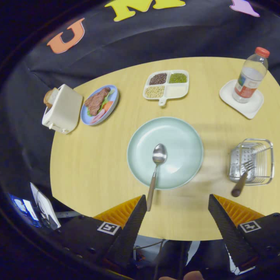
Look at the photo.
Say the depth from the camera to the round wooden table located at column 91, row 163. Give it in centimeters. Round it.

42 centimeters

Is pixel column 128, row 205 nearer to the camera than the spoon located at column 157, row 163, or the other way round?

Pixel column 128, row 205

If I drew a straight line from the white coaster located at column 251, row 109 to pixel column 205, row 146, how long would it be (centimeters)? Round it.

20 centimeters

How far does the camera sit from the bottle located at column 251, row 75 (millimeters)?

161 millimeters

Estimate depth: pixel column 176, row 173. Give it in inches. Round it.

11 inches

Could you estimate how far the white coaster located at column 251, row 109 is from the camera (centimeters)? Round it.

25 centimeters

